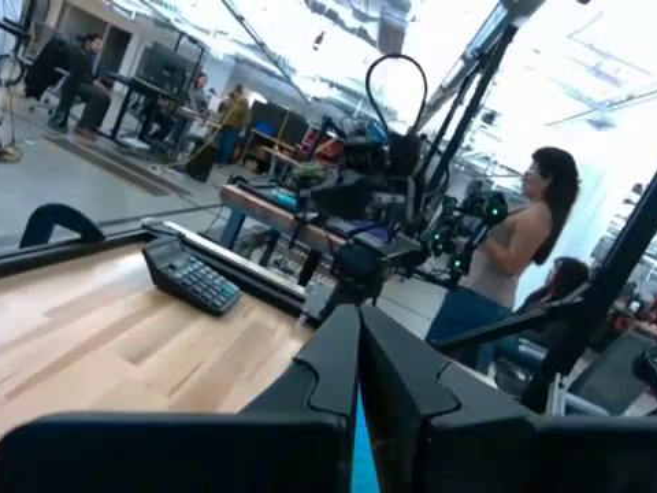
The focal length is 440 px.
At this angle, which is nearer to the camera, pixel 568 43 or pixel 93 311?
pixel 93 311

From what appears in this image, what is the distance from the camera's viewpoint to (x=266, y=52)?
4.785 meters

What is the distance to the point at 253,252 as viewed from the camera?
2714 mm

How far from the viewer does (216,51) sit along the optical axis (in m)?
4.800

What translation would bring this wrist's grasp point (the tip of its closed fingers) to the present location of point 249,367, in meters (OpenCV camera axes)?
(-0.104, 0.127, 0.425)

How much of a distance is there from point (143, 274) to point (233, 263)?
208mm

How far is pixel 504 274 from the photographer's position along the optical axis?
5.095 feet

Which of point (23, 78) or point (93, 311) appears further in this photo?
point (23, 78)

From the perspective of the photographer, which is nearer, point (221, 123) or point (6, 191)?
point (6, 191)

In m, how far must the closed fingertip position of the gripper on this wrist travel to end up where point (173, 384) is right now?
0.383

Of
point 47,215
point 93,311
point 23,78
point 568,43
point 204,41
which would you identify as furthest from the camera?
point 204,41

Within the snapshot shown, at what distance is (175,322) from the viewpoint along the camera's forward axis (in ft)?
1.821

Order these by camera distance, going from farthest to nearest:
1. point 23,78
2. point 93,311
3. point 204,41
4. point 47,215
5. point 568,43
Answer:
point 204,41 > point 23,78 > point 568,43 > point 47,215 > point 93,311

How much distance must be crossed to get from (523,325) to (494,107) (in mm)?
4189

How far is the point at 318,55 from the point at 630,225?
4.545 m

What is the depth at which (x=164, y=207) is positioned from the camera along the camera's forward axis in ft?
14.302

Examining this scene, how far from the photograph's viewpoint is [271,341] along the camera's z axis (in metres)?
0.629

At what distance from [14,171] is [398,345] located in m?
4.243

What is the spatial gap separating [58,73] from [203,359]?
4945mm

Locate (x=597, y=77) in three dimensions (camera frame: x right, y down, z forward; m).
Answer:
(2.412, -1.516, 3.974)

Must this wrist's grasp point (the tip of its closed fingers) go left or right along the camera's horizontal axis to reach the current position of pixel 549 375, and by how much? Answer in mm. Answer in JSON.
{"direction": "right", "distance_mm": 364}

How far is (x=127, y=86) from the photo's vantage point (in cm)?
467.2

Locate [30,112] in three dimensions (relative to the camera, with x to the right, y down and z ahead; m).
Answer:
(-3.254, -1.458, 4.784)

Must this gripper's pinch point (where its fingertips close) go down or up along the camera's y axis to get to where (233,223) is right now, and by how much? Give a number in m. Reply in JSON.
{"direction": "up", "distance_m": 0.118}

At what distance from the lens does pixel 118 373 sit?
41.3 cm

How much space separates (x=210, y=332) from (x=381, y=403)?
523 mm

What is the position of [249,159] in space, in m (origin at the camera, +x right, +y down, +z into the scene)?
(-0.870, -0.959, 4.902)
